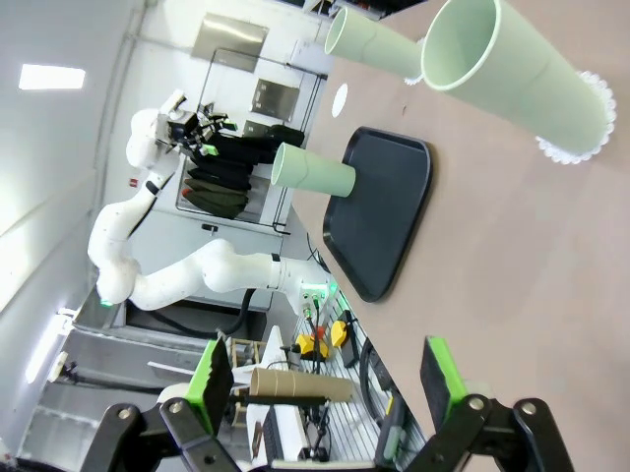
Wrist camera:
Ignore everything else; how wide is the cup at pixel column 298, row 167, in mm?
70 millimeters
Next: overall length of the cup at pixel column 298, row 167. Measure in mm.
169 millimeters
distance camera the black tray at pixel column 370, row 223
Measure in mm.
621 millimeters
